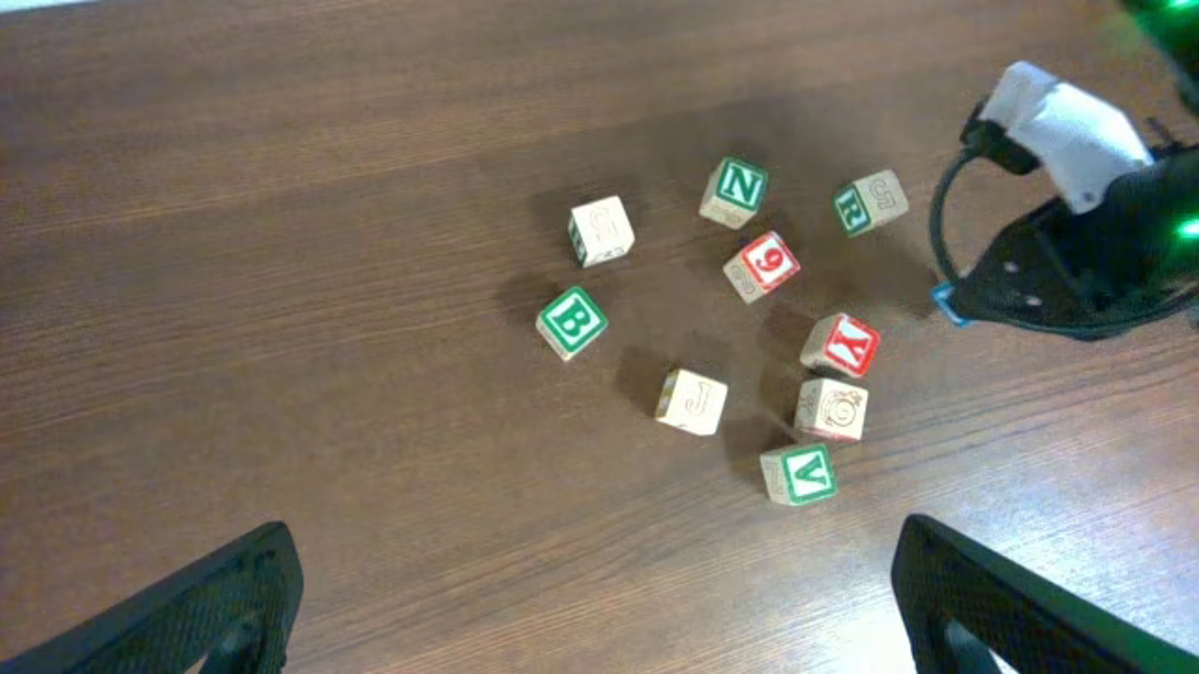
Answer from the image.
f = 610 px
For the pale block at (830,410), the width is 3.9 centimeters.
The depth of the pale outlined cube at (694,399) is 35.3 centimeters.
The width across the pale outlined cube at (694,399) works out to 3.6 centimeters.
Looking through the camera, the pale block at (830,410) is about 36.5 centimeters away.
